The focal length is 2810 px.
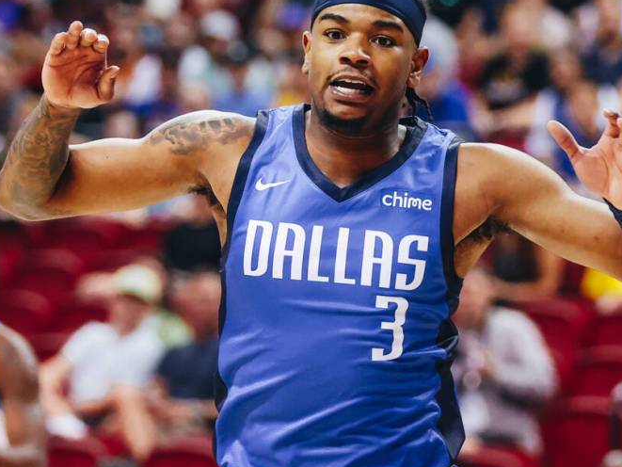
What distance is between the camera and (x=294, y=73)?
70.4 ft

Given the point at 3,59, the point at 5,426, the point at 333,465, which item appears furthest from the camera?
the point at 3,59

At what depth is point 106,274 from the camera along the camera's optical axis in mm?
19373

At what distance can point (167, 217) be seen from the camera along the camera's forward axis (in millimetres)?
21351

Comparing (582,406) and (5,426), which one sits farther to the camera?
(582,406)

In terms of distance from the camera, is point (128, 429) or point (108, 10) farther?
point (108, 10)

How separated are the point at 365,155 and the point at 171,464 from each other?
7.40 metres

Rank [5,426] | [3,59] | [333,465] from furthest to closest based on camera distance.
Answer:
1. [3,59]
2. [5,426]
3. [333,465]

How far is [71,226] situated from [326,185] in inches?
583

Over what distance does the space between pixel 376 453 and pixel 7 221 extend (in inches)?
601

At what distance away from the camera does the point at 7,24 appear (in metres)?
26.6

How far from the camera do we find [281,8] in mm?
25504

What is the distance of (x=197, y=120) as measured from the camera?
676 centimetres

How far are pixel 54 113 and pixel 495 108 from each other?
15219 millimetres

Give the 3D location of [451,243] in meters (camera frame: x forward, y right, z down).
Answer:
(6.42, 0.32, 0.02)

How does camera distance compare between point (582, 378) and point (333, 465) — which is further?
point (582, 378)

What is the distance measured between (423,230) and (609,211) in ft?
1.39

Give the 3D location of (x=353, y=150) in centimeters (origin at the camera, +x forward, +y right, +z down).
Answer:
(662, 10, -20)

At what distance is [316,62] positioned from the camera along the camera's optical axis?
649cm

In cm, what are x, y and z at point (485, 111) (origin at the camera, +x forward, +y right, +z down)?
(2177, 135, -95)

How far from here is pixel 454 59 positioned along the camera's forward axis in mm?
22885

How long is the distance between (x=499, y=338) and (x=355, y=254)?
8.20 m

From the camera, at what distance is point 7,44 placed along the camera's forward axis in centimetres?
2547
